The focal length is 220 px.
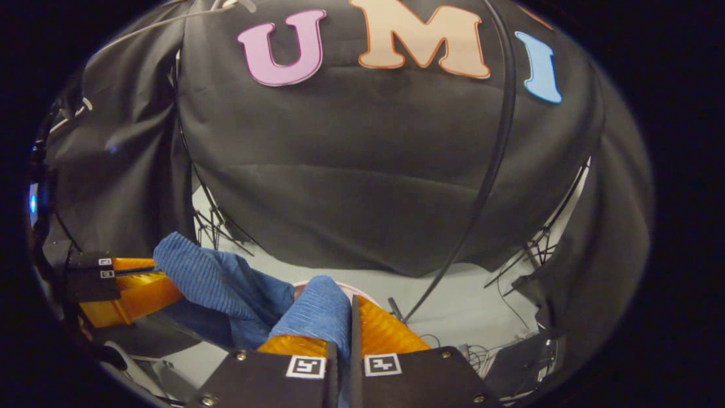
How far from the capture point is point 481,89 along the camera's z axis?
404 mm

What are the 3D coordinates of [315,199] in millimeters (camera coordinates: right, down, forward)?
(-149, -19, 657)

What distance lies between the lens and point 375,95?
46.3 cm

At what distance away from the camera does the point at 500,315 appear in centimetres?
93.5

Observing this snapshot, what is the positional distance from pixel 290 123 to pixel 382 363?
0.606m

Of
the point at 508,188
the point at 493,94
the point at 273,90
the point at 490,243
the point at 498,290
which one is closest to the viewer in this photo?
the point at 493,94

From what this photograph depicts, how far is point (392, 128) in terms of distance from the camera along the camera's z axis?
0.509m

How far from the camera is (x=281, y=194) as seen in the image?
65.6cm

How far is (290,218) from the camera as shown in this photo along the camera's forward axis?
0.733 m

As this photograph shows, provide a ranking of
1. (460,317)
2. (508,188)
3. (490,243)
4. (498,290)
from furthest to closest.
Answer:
(498,290)
(460,317)
(490,243)
(508,188)

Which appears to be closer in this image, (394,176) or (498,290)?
(394,176)

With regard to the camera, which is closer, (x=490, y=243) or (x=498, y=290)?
(x=490, y=243)

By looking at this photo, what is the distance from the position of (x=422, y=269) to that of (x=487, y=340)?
74.8 centimetres

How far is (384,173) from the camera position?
0.582m

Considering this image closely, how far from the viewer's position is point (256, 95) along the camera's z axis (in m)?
0.478

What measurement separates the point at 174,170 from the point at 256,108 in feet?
1.305

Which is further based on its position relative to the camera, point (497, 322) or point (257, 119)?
point (497, 322)

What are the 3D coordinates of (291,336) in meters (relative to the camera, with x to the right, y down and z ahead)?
(-0.033, 0.073, 0.079)

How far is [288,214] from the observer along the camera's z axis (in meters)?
0.716

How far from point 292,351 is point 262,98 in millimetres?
648

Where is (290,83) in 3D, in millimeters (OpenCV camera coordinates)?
(-184, -379, 459)

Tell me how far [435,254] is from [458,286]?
512 millimetres

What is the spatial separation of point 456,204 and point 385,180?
0.245 metres
